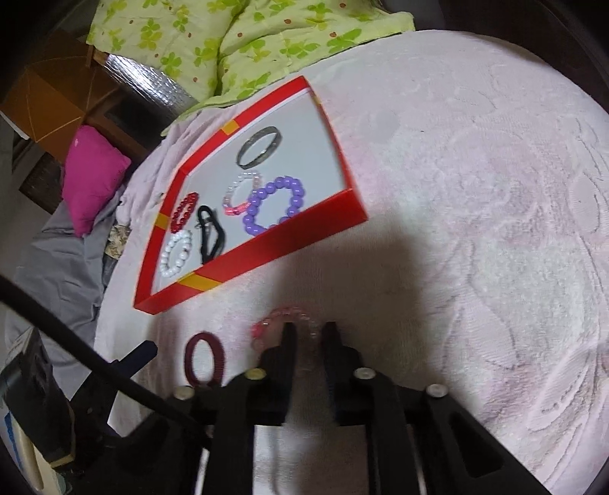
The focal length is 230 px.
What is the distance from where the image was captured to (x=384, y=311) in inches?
4.42

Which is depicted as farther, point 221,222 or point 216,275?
point 221,222

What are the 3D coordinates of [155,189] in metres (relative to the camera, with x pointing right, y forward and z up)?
(-0.392, 0.482, 0.201)

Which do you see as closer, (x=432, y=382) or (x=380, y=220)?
(x=432, y=382)

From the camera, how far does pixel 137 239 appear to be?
44.8 centimetres

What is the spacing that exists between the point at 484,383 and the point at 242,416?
0.326 ft

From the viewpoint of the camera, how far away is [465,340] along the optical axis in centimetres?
8.6

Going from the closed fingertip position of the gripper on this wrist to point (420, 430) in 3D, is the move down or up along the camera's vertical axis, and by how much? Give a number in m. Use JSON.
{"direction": "down", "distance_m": 0.020}

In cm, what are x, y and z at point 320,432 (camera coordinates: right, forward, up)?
(0.6, 10.0, -8.5)

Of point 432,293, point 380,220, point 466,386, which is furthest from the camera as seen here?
point 380,220

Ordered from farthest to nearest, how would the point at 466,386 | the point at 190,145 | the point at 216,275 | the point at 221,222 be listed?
the point at 190,145, the point at 221,222, the point at 216,275, the point at 466,386

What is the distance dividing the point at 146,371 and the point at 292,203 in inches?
9.96

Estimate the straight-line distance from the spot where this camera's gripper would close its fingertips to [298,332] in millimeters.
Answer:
7

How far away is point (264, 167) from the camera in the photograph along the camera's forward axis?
217 mm

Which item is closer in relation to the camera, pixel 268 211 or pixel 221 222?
pixel 268 211

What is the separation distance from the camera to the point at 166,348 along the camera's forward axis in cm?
20.1

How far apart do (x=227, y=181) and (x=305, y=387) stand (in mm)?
233

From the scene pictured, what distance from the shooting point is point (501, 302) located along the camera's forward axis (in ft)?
0.27

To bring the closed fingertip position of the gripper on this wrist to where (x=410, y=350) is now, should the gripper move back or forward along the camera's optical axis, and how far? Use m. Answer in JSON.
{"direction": "back", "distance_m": 0.032}

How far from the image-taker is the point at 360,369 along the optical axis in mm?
79

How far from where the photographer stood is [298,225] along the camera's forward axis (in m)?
0.13

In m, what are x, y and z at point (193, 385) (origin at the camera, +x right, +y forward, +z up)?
(-0.095, 0.159, -0.096)

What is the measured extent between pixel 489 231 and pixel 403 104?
155mm

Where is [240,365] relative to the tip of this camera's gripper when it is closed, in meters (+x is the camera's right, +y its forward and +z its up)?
(-0.046, 0.013, -0.028)

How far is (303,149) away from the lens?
19.6 cm

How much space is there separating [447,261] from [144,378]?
0.32 metres

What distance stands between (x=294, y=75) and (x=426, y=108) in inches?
15.05
